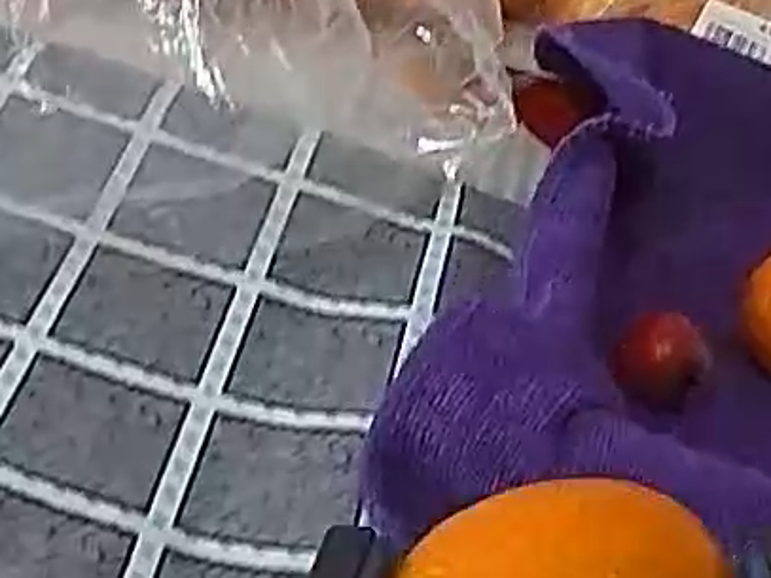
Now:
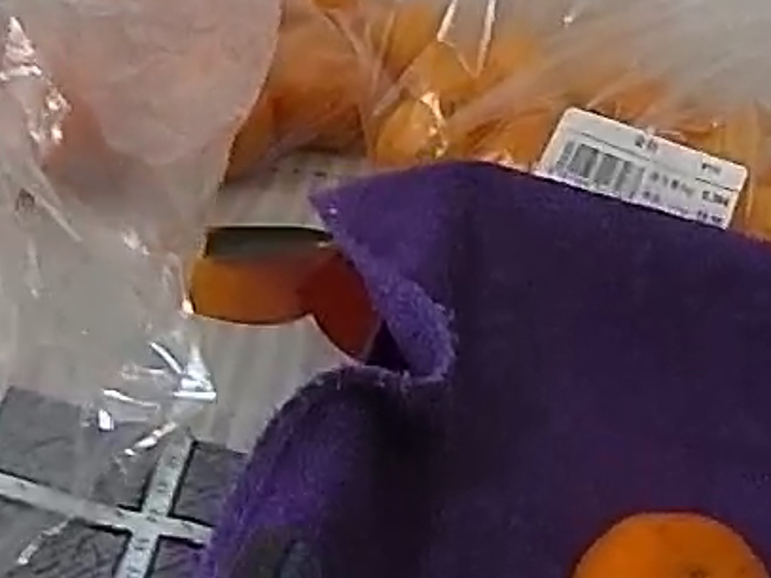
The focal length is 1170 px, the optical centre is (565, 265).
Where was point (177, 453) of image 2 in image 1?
[454, 189]
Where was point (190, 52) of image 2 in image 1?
out of view
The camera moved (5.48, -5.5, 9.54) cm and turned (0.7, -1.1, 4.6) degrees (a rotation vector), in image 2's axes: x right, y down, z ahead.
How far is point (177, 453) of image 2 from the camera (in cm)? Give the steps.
In image 1: (454, 189)
Lens distortion: too large to triangulate
Depth ≈ 23.4 cm
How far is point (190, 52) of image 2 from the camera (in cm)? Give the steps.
In image 1: out of view, so can't triangulate
Depth ≈ 27.9 cm
